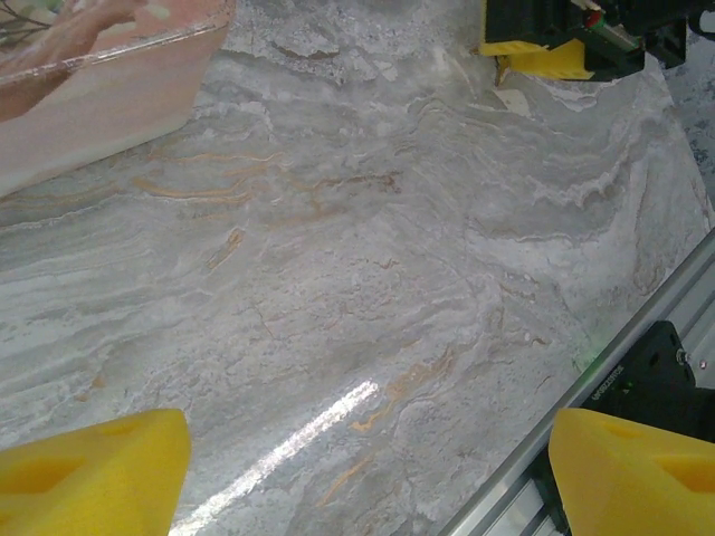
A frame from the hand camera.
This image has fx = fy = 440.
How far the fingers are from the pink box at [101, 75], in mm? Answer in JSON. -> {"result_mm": 120}
